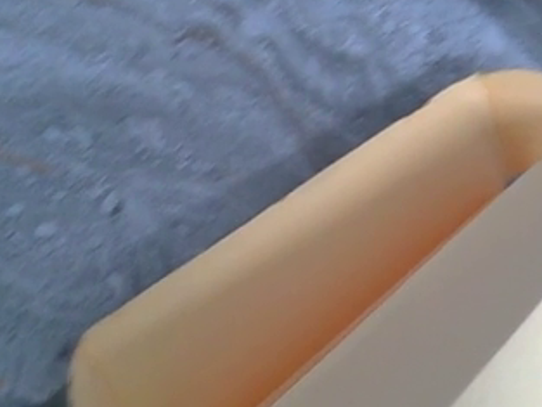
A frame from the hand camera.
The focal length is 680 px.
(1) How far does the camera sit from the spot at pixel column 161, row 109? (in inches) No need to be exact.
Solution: I'd say 7 in.
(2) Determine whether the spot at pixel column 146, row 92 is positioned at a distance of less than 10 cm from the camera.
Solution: No.
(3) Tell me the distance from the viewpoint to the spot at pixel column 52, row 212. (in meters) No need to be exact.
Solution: The spot at pixel column 52, row 212 sits about 0.16 m away.
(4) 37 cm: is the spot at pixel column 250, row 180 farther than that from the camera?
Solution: No.
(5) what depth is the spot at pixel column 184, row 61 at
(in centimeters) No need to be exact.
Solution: Estimated at 18 cm.
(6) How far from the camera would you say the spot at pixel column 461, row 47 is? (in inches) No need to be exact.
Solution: Estimated at 9 in.
